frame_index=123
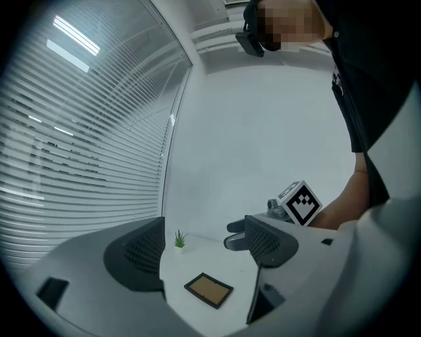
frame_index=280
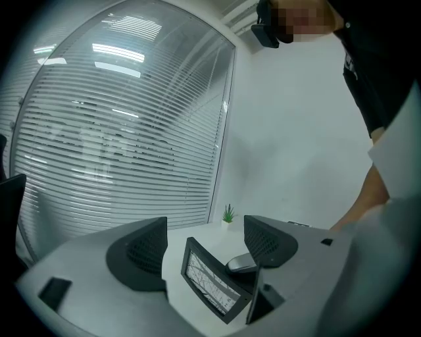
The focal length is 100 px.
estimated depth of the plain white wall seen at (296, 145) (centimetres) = 48.6
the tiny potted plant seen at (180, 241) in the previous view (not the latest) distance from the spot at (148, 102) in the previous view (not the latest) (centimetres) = 81.0
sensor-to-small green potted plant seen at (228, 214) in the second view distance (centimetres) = 52.4
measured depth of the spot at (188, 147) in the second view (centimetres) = 46.7
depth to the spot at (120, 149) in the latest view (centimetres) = 29.1
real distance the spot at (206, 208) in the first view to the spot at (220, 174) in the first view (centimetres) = 28.3
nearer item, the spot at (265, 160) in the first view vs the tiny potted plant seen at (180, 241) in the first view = tiny potted plant seen at (180, 241) in the first view
